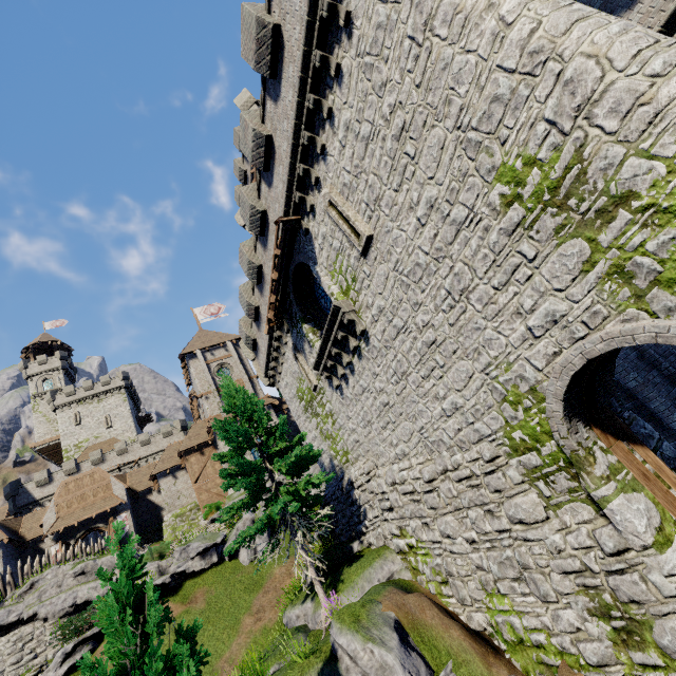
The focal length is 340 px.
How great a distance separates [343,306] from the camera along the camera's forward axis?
37.3 feet

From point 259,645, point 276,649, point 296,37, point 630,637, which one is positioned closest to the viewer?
point 630,637

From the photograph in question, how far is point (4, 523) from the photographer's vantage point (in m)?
31.9

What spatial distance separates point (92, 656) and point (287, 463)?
568 inches

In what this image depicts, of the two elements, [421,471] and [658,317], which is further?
[421,471]

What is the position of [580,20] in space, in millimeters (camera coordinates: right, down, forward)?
(3451, -4519, 4812)

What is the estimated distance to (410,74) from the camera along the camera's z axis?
709cm

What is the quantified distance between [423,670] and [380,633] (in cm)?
108

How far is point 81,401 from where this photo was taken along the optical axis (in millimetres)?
55938

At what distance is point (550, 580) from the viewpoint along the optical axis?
23.0 feet

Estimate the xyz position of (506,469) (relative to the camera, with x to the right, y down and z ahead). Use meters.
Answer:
(3.87, 3.02, 7.76)

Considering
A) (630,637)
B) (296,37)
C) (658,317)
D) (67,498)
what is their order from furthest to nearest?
(67,498) > (296,37) > (630,637) > (658,317)

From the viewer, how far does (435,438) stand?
9766 mm

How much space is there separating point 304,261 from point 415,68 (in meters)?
7.55

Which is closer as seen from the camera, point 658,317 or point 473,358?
point 658,317

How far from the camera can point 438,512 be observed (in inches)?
383

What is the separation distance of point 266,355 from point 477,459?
14.4 meters

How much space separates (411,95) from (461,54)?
130 centimetres

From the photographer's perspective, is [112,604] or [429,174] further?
[429,174]

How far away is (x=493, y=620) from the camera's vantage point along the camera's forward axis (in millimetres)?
8344

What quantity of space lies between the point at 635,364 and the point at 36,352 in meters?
86.6

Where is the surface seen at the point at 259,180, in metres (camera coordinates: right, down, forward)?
(-3.26, -6.54, 14.00)

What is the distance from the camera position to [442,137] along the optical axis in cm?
688
